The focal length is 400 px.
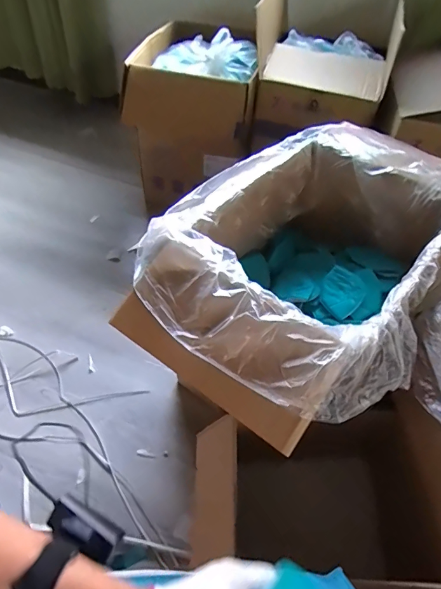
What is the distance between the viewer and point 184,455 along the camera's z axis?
106.5 centimetres

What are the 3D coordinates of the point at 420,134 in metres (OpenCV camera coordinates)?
(0.623, -0.498, 1.241)

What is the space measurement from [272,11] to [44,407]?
1523 millimetres

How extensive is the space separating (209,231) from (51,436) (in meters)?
0.702

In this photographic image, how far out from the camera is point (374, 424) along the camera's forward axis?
943 millimetres

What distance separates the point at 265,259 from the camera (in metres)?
1.146

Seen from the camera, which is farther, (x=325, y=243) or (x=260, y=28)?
(x=260, y=28)

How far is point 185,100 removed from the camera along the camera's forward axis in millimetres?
1399

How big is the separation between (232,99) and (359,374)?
1.123 m

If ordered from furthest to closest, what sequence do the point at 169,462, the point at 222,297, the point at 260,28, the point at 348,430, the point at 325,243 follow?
1. the point at 260,28
2. the point at 325,243
3. the point at 169,462
4. the point at 348,430
5. the point at 222,297

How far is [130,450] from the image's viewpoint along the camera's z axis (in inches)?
41.78

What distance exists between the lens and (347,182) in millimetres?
1065

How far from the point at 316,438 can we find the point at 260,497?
19.6 centimetres

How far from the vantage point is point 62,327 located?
4.721 ft

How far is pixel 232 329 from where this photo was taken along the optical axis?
2.157 feet

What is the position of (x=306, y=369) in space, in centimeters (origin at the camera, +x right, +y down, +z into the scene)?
(13.4, 11.6, 61.7)

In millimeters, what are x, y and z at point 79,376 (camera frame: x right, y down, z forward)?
(-423, 246, 1197)

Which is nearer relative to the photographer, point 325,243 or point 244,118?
point 325,243

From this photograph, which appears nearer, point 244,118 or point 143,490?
point 143,490

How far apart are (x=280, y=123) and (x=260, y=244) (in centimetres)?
60.5

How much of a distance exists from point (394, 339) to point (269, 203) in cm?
51.9

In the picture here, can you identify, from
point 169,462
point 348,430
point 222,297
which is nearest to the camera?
point 222,297

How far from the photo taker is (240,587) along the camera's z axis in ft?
1.084
